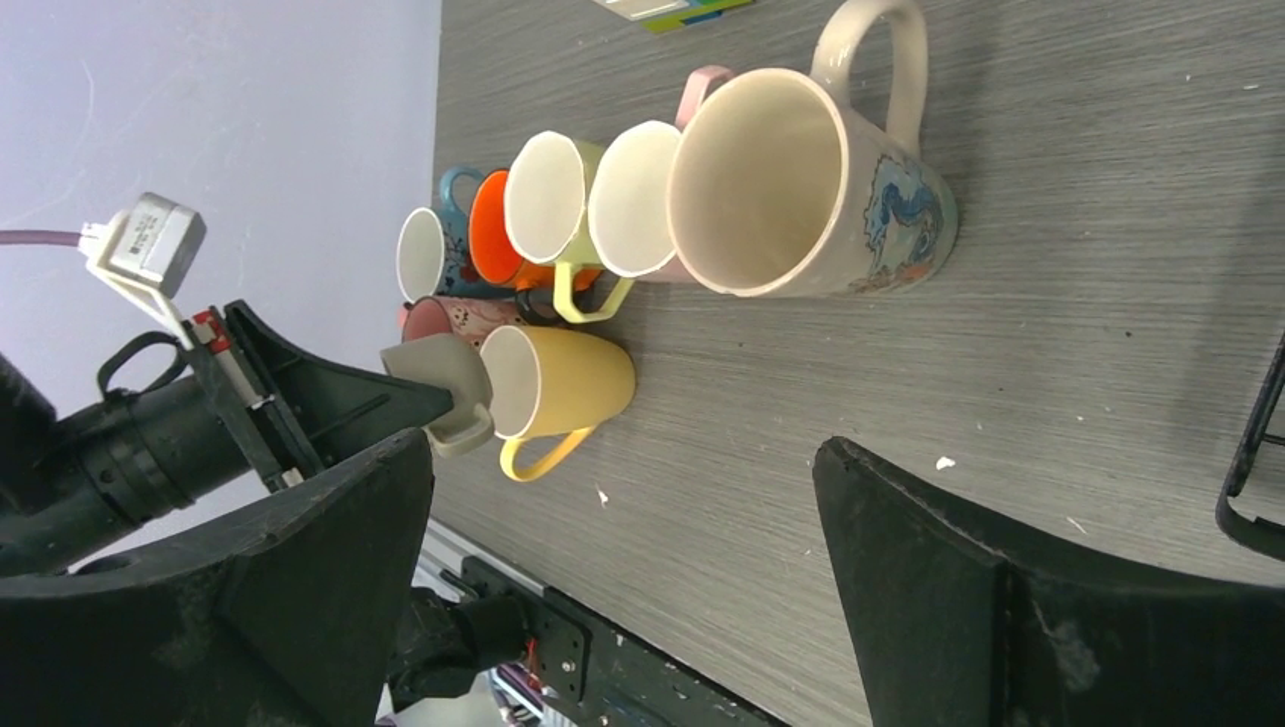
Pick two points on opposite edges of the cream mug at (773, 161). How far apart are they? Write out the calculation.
Real size ≈ 12.3 cm
Opposite edges: (670, 180), (917, 137)
Size in pixels = √((917 − 670)² + (180 − 137)²) = 251 px
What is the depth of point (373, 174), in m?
0.78
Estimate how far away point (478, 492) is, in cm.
68.4
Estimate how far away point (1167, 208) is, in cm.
28.1
